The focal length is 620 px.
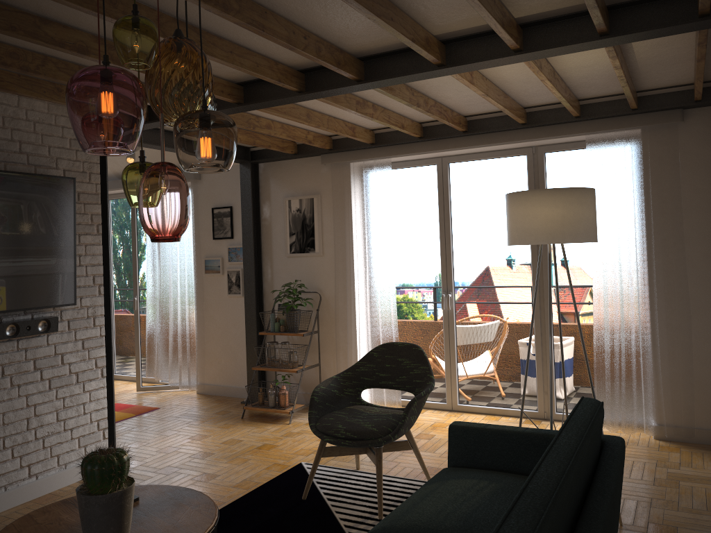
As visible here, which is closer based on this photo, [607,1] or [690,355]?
[607,1]

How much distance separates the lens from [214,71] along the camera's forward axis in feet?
11.5

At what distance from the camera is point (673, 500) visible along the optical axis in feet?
11.1

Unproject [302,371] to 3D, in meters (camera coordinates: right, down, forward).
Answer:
(-0.47, 1.15, 5.41)

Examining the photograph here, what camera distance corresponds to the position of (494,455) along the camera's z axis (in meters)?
2.84

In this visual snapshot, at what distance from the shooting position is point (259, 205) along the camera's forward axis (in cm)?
609

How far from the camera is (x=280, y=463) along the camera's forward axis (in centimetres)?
424

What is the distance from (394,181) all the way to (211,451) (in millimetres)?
2789

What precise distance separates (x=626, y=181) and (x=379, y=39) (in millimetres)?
2414

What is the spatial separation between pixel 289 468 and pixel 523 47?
2.99 meters

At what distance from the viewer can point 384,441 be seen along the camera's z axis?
3366mm

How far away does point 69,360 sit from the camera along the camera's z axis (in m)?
4.05

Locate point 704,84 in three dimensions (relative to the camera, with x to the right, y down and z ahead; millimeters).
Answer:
(2375, -1063, 4188)

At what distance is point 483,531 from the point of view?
6.94ft

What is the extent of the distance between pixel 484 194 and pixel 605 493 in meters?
3.47

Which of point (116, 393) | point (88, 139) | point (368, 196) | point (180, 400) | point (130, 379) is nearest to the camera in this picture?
point (88, 139)

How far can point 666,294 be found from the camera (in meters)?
4.39

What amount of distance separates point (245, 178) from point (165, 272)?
1517 millimetres

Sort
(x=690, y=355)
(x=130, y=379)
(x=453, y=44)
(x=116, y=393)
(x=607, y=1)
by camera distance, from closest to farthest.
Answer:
1. (x=607, y=1)
2. (x=453, y=44)
3. (x=690, y=355)
4. (x=116, y=393)
5. (x=130, y=379)

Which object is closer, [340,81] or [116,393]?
[340,81]

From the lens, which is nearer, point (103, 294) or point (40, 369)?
point (40, 369)

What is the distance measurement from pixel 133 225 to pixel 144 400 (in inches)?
73.3

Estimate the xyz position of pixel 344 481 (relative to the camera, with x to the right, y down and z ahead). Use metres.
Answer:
(-0.07, 1.51, 3.85)
